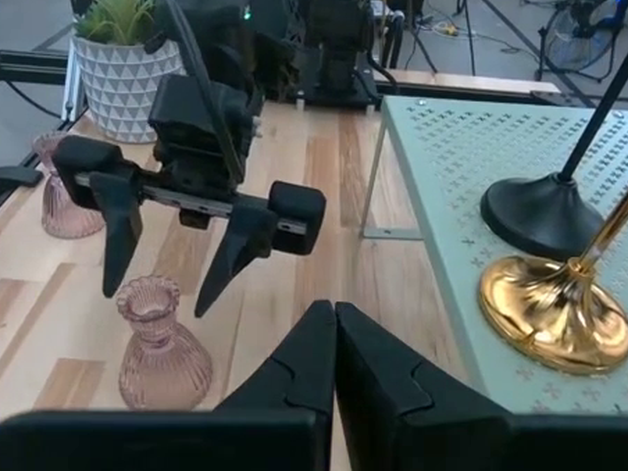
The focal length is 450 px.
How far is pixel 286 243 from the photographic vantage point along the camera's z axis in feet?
1.063

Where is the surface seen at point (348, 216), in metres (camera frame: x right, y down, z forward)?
(0.037, -0.021, 0.504)

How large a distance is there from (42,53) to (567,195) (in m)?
0.786

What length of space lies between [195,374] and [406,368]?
0.287 m

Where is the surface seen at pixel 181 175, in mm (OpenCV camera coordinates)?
(-89, -40, 300)

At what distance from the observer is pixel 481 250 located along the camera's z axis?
0.804ft

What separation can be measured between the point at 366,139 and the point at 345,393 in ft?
1.902

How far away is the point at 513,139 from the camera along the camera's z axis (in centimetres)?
34.6

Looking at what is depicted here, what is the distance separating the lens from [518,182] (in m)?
0.276

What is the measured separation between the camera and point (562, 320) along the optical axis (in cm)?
20.0

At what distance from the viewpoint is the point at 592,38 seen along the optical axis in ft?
10.244

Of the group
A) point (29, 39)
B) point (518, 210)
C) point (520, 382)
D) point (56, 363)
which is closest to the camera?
point (520, 382)

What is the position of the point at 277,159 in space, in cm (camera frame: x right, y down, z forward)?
(-4.8, -9.7, 57.8)

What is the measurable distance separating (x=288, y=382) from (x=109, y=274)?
26.2cm

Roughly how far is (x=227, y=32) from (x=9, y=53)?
61.6cm

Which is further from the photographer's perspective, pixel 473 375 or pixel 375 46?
pixel 375 46

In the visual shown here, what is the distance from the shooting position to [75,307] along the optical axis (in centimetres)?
37.0

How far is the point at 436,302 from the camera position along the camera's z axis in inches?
16.50

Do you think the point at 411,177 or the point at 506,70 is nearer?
the point at 411,177

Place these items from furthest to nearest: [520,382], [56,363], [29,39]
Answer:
1. [29,39]
2. [56,363]
3. [520,382]

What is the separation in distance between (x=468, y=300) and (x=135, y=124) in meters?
0.478

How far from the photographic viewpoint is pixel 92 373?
328mm

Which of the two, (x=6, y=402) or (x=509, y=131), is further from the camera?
(x=509, y=131)
